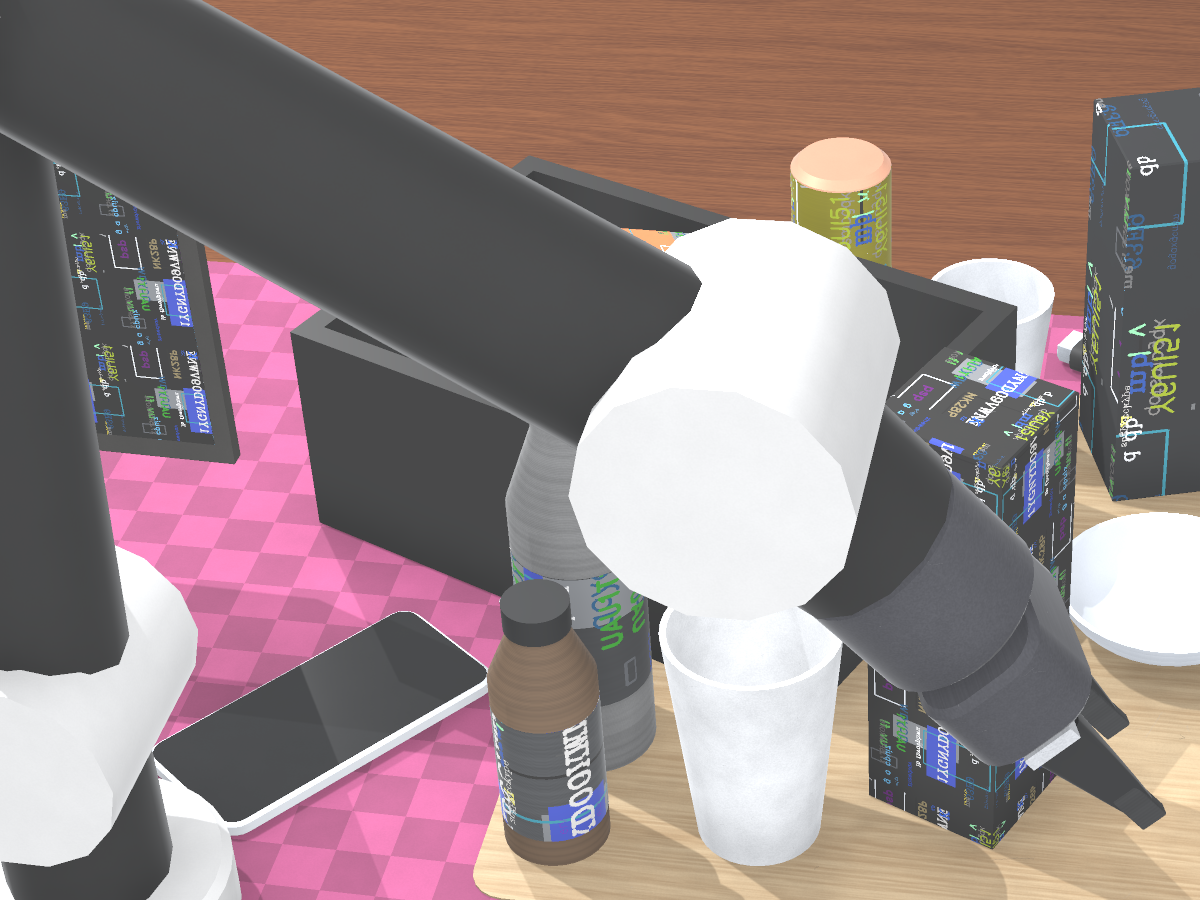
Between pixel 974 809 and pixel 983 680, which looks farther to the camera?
pixel 974 809

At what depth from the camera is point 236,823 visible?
1.27m

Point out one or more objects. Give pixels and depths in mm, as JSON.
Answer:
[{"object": "phone", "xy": [322, 720], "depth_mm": 1321}, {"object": "cup", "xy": [754, 730], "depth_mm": 1174}]

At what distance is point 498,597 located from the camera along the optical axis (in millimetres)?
1400

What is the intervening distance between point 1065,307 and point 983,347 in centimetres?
146.1

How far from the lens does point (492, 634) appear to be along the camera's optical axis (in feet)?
4.52

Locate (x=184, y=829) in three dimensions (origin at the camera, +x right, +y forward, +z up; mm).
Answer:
(-183, 1227, -167)

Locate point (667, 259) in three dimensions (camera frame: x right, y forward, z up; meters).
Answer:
(0.023, 0.929, 0.064)

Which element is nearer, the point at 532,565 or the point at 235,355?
the point at 532,565

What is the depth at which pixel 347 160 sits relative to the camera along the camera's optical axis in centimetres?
91.1

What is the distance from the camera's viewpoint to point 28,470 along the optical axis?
3.434 ft

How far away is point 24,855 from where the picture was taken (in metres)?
1.14

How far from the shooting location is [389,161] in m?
0.91

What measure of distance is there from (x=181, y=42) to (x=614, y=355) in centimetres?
17.8

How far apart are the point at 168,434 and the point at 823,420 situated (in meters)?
0.57

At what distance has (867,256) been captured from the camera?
147.1cm

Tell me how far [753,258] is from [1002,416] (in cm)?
24.1

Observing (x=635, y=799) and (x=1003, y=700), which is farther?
(x=635, y=799)
